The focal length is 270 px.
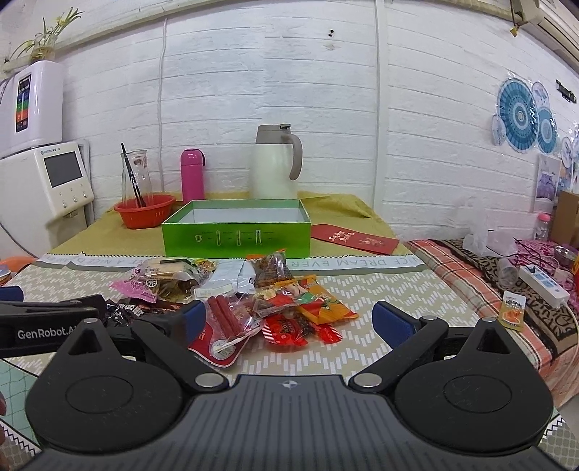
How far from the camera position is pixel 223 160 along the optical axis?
75.1 centimetres

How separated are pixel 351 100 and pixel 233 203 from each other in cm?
45.3

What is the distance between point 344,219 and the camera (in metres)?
0.735

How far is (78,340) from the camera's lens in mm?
61

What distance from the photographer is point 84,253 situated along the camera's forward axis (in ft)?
1.530

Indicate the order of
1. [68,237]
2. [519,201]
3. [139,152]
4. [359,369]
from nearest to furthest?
[359,369]
[139,152]
[68,237]
[519,201]

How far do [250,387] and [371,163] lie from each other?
809mm

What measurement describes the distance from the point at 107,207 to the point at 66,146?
265 mm

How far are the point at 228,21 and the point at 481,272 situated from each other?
1.008m

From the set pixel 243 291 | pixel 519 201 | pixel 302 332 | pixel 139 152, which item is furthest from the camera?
pixel 519 201

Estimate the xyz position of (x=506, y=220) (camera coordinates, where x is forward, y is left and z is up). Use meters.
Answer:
(0.869, -0.906, 0.060)

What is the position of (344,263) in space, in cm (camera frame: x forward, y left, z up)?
(47.4, -9.5, -5.0)

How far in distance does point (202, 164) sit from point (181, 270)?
0.436 metres

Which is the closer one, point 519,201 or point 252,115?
point 252,115

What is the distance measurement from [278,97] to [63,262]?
69.5 centimetres

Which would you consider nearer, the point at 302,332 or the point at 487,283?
the point at 302,332

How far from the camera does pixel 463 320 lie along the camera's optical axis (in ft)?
0.993

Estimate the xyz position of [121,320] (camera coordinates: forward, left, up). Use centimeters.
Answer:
(27.2, 20.8, -10.5)

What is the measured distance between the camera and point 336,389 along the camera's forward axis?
0.053m

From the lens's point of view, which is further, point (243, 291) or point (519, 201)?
point (519, 201)

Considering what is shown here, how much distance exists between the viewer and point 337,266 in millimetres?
462

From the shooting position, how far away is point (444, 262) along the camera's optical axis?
0.648 m

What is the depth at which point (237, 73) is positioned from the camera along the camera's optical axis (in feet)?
2.185
